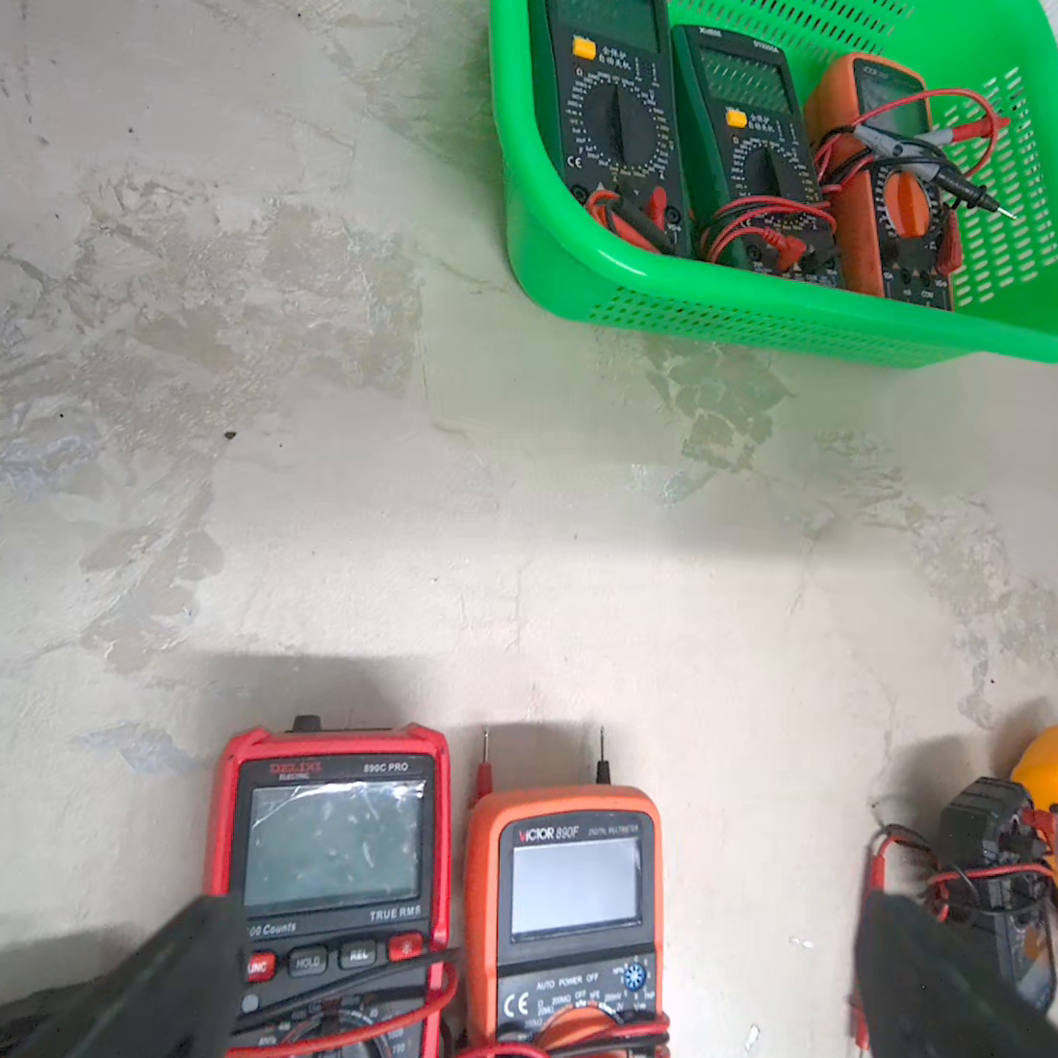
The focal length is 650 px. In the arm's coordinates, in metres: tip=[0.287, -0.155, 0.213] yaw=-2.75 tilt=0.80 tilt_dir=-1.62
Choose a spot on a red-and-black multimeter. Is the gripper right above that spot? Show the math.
Red-and-black multimeter: pixel (331, 804)
Going straight down, the gripper lands at: (386, 812)
Offset right in the picture ≈ -0.018 m
Offset up in the picture ≈ 0.003 m
Picture right, in the arm's axes = (cos(yaw), sin(yaw)) = (cos(-2.75), sin(-2.75)) = (-0.924, -0.382)
Picture up, in the arm's axes = (-sin(yaw), cos(yaw)) = (0.382, -0.924)
Move = offset right × picture right + offset up × picture up = -0.018 × (-0.924, -0.382) + 0.003 × (0.382, -0.924) = (0.018, 0.004) m
Target = tip + move = (0.287, -0.155) + (0.018, 0.004) = (0.305, -0.151) m
Distance to move = √(0.018² + 0.004²) = 0.018 m
Lined up (within 0.02 m)? 0.018 < 0.02, so yes
